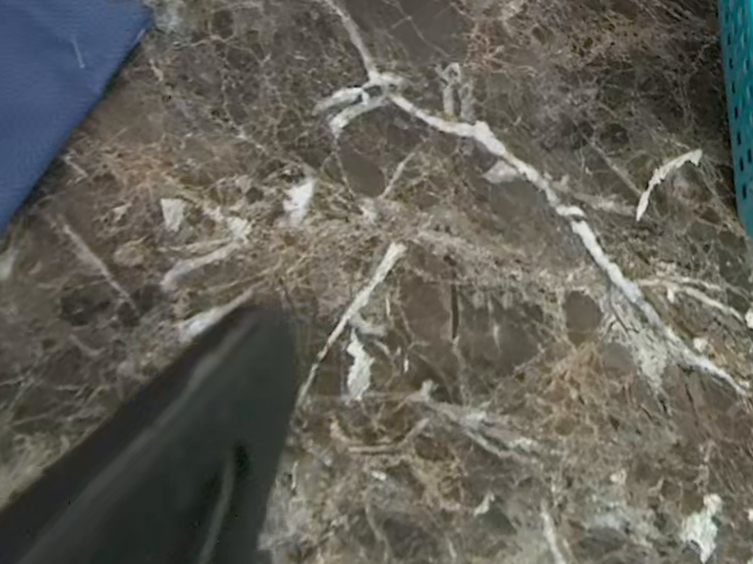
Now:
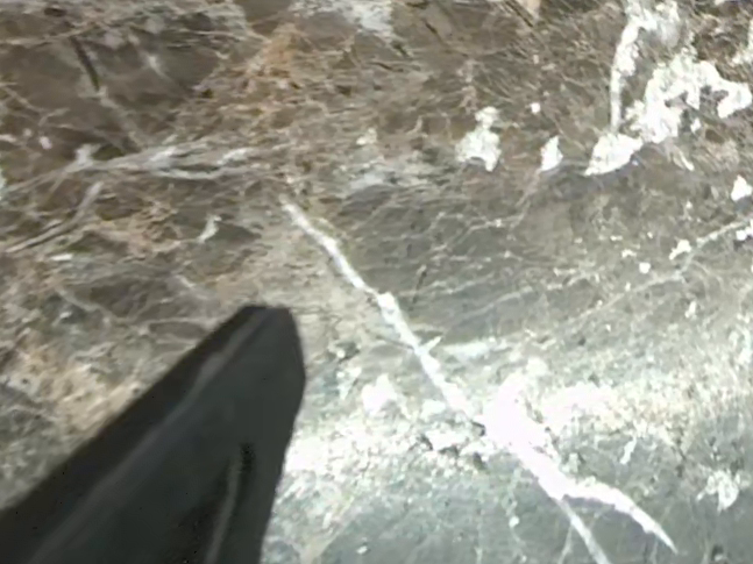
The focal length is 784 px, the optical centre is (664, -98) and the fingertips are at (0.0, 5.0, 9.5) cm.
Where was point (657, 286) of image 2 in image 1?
out of view
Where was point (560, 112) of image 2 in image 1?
out of view
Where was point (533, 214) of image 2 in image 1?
out of view
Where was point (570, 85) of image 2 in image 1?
out of view
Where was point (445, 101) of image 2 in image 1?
[684, 471]
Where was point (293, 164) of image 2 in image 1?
[560, 474]
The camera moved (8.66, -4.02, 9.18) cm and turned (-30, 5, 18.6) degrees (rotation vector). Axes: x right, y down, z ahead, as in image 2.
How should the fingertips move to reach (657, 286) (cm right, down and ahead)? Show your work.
In image 1: out of view, so can't triangulate
Depth ≈ 27.1 cm
Right of the camera ≈ -0.2 cm
Down from the camera ≈ 12.5 cm
Offset = (right, down, depth) − fingertips = (-0.2, 12.5, 27.1) − (0.0, 5.0, 9.5) = (-0.2, 7.5, 17.6) cm
Between the fingers? no
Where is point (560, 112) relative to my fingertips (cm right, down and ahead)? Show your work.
In image 1: out of view, so can't triangulate
Depth ≈ 26.8 cm
Right of the camera ≈ -3.6 cm
Down from the camera ≈ 6.7 cm
Offset = (right, down, depth) − fingertips = (-3.6, 6.7, 26.8) − (0.0, 5.0, 9.5) = (-3.6, 1.7, 17.3) cm
Between the fingers? no
